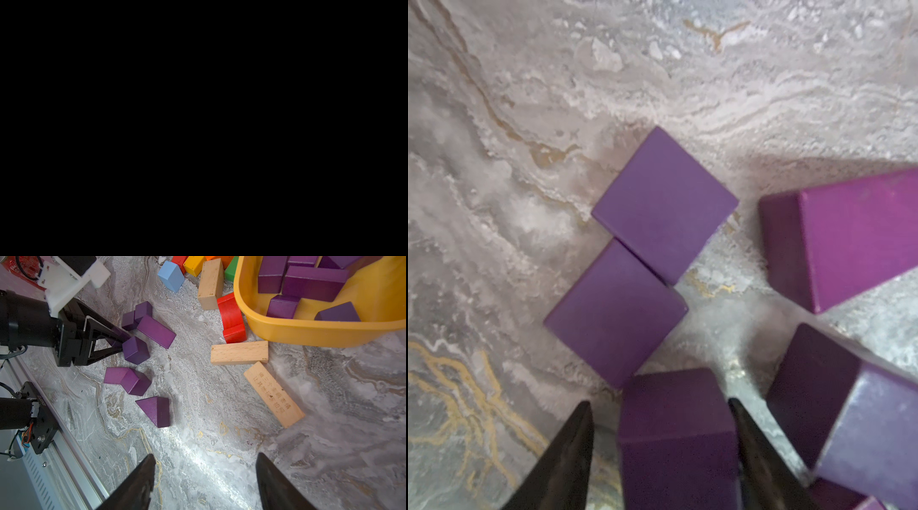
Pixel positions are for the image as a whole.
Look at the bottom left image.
How far across, left or right, is the tan blocks at (239, 353) from the jaws?
Options: right by 5cm | left by 5cm
right by 5cm
whats the distance gripper tips -> the red block at (230, 315)
Options: 10cm | 18cm
18cm
Would the tan blocks at (239, 353) remain out ahead of the end effector after it moves 28cm forward?
Options: No | Yes
No
How much further along its pointing direction must the tool tip go to reach the level of the purple bricks at (156, 331)?
Options: 9cm | 42cm | 4cm | 19cm
19cm
To get my fingers lined up with the purple bricks at (156, 331), which way and how far do I move sideways?
Options: left by 8cm | right by 8cm
left by 8cm
